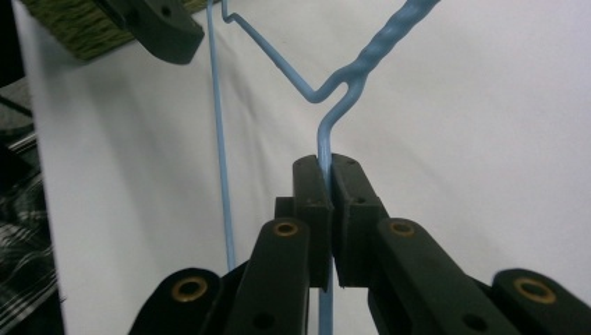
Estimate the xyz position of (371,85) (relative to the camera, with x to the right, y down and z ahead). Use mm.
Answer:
(60, -64, 237)

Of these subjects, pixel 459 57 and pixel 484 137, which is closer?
pixel 484 137

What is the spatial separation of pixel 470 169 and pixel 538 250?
0.058m

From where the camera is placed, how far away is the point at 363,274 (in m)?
0.079

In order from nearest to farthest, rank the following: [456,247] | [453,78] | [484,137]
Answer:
[456,247]
[484,137]
[453,78]

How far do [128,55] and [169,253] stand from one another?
0.653 ft

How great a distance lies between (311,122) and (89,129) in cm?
18.8

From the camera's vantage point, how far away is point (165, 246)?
0.673 feet

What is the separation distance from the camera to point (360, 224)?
7.6 centimetres

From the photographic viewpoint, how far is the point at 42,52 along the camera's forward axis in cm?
30.3

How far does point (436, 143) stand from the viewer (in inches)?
8.24

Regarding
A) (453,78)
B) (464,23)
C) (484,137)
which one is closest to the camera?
(484,137)

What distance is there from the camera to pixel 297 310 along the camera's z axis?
0.049 meters

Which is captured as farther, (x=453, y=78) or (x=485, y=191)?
(x=453, y=78)

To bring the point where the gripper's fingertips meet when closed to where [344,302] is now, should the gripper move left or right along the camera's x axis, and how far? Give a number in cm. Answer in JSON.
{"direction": "right", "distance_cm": 2.0}

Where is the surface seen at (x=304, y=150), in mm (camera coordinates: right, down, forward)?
(7, -12, 221)

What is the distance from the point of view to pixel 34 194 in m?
0.317

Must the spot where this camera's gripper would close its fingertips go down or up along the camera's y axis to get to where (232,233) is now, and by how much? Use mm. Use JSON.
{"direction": "down", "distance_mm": 38}

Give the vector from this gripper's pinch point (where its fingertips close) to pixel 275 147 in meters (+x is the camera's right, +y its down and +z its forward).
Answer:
(-0.023, -0.021, 0.113)

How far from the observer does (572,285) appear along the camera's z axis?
0.537 feet

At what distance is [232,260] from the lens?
7.66 inches

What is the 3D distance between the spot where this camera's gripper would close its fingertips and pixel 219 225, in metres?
0.116

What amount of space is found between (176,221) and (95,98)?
0.149 meters

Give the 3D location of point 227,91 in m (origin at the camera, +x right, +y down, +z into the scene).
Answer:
(-0.056, -0.063, 0.254)

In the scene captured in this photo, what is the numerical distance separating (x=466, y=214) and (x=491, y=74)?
0.114 m

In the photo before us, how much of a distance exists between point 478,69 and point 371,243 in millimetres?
219

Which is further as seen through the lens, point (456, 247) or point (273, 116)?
point (273, 116)
